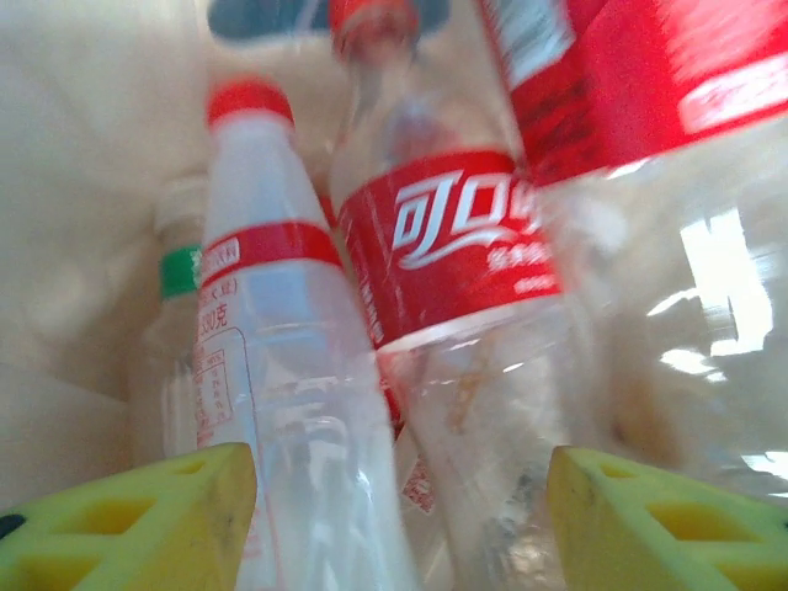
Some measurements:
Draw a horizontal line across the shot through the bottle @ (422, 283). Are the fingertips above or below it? below
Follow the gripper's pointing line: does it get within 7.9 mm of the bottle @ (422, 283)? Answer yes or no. no
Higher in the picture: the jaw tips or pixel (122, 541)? the jaw tips
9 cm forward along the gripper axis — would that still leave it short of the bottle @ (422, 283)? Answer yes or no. no
